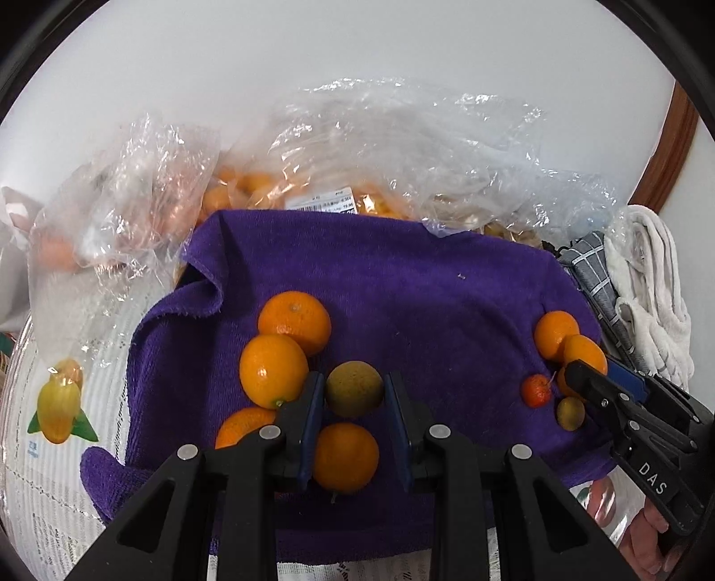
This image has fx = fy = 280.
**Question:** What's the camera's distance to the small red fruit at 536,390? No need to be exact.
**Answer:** 6 in

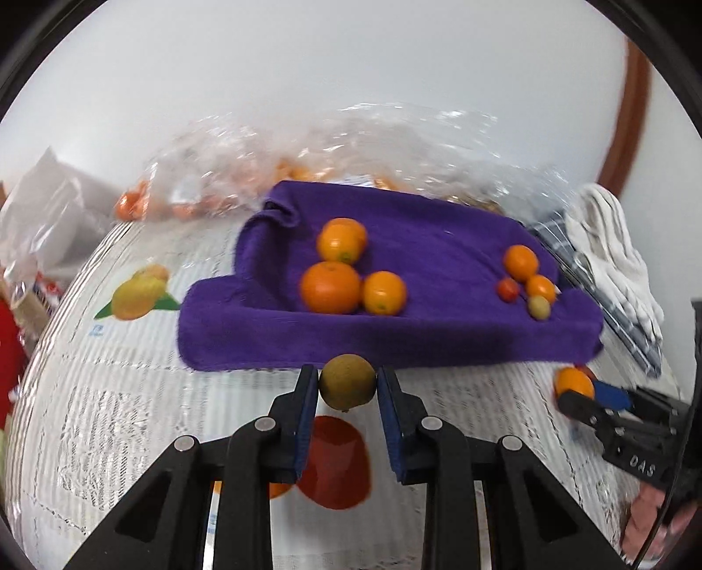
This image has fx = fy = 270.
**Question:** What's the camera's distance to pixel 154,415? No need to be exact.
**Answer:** 5 in

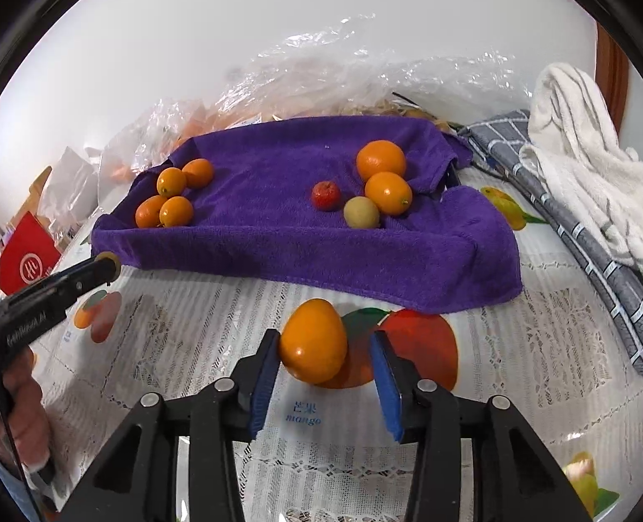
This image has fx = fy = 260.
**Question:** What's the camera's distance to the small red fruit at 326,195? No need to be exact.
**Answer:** 7 in

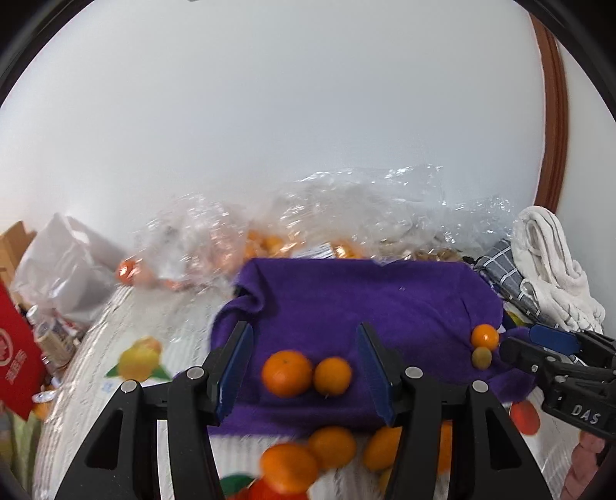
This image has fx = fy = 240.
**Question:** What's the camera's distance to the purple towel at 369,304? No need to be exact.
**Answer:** 11 in

